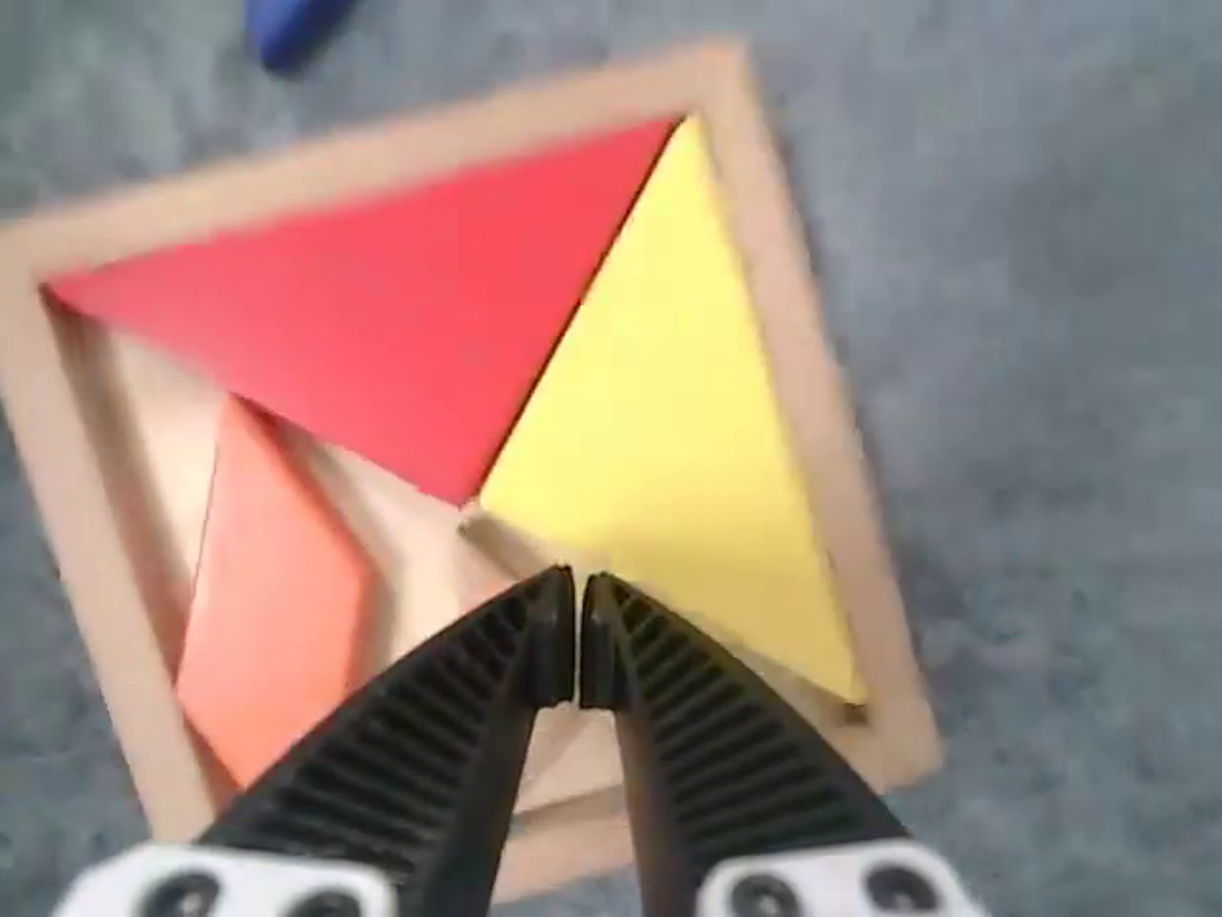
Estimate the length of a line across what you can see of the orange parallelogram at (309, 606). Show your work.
True span ≈ 2.6 cm
Opposite edges: (195, 587), (372, 617)
Apparent span = sqrt((372 - 195)^2 + (617 - 587)^2) = 180 px
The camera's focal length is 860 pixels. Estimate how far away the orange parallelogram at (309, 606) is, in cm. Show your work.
Distance from the camera = focal length * true span / apparent span = 860 * 2.6 / 180 = 12.4 cm
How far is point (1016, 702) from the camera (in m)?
0.151
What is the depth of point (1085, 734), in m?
0.152
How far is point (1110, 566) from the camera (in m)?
0.149
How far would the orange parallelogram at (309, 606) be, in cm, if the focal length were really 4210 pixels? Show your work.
Distance from the camera = focal length * true span / apparent span = 4210 * 2.6 / 180 = 60.8 cm
